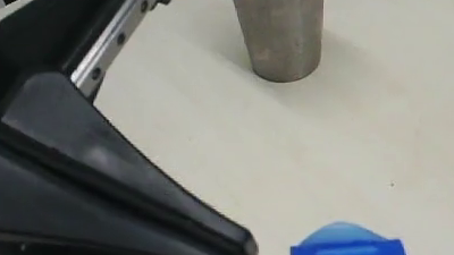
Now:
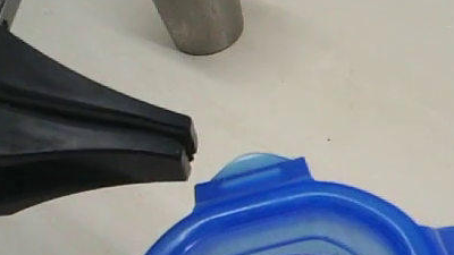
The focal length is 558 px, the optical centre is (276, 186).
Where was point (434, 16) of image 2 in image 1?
out of view
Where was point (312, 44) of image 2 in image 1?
[385, 86]
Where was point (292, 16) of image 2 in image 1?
[368, 55]
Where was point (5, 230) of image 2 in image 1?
hidden
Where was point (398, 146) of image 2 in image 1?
out of view
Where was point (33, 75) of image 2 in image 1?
moved
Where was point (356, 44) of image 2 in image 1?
[429, 93]
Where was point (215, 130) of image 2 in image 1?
[282, 158]
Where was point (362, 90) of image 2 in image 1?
[430, 139]
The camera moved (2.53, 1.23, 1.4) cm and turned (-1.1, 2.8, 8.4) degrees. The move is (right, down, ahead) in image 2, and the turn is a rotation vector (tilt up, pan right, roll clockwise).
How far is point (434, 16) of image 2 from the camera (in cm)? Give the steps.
Match in image 1: out of view, so can't triangulate
Estimated depth ≈ 45.3 cm
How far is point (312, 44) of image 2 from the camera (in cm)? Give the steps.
Match in image 1: (385, 86)
Lens distortion: small
Without the rotation = (385, 86) rotated by (1.1, -2.8, -8.4) degrees = (341, 63)
Disparity in x = 341 − 312 = 29 px
Pixels from centre = 341 − 276 = 65 px
Depth = (focal length × move right − pixels from centre × move ahead) / disparity = (558 × 2.53 − 65 × 1.4) / 29 = (1411.74 − 91) / 29 = 1320.74 / 29 = 45.5 cm
